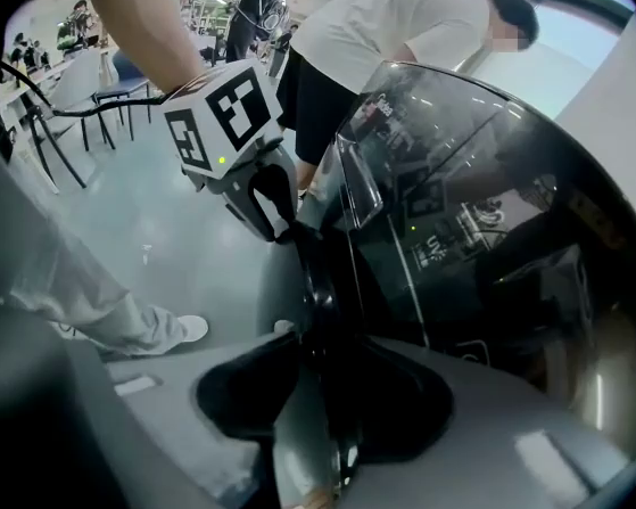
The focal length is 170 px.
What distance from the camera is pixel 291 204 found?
0.235m

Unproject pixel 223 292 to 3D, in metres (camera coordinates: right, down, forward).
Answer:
(-0.424, 0.169, 0.716)

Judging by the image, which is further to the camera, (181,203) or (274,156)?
(181,203)

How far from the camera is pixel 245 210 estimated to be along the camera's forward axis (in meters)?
0.188

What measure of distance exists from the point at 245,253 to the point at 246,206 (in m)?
0.715

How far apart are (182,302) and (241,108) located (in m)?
0.797

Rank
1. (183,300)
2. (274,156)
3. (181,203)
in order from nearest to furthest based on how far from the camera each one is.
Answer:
(274,156) < (183,300) < (181,203)

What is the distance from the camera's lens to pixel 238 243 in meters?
0.850

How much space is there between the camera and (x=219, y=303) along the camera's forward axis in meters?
0.687

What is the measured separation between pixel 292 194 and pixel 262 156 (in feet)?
0.222

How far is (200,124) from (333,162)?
17.5cm

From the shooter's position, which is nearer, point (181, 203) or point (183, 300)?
point (183, 300)

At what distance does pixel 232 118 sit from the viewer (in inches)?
4.13

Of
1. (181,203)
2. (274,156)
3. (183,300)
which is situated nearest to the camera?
(274,156)

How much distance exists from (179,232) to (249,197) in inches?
32.61

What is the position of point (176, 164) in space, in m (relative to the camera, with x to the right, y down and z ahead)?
(-0.942, -0.584, 0.884)

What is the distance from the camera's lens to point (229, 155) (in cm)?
11.8

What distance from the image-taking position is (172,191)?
2.629ft

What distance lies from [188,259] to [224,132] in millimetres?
814

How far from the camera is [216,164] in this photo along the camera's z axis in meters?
0.115

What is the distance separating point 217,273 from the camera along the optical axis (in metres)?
0.740

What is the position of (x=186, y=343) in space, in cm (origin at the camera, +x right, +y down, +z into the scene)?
(-53.5, 35.8, 56.1)

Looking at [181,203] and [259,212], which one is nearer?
[259,212]
